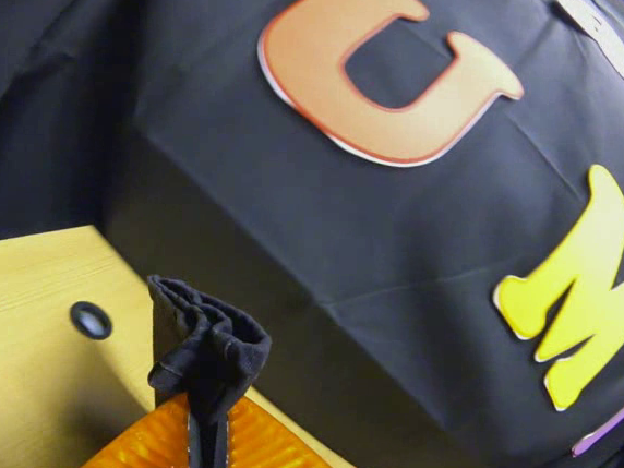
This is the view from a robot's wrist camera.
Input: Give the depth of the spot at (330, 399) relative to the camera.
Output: Somewhere near 50.3 cm.
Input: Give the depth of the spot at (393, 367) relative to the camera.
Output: Somewhere near 48.3 cm.
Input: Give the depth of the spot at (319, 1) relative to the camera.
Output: Somewhere near 39.1 cm.
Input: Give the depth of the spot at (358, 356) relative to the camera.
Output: Somewhere near 47.8 cm.
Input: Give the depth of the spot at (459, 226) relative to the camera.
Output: Somewhere near 44.8 cm.
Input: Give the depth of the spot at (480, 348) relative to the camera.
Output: Somewhere near 46.9 cm.
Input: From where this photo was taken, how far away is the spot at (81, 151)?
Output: 42.2 cm or so.
